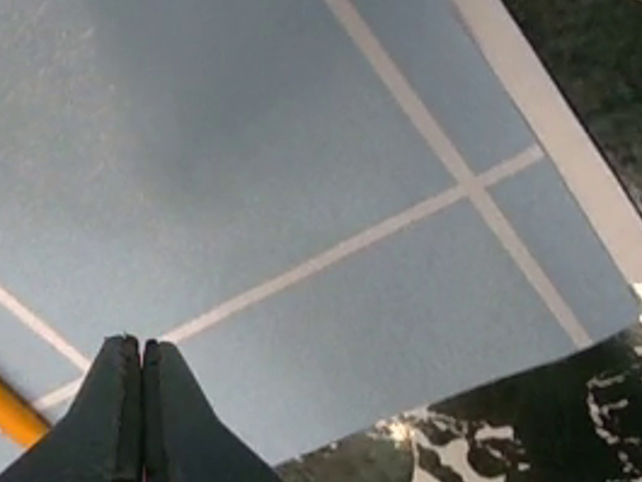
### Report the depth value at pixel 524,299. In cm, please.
Roughly 18.3 cm.

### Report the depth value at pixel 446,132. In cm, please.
Roughly 15.8 cm.

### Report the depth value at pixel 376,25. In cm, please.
Roughly 14.5 cm.

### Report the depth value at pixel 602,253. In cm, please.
Roughly 17.6 cm.

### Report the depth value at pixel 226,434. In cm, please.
Roughly 10.6 cm.

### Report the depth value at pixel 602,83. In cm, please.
Roughly 15.6 cm.

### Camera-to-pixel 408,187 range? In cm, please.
Roughly 16.5 cm.

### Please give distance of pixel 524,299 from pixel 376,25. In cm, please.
Roughly 6.4 cm.

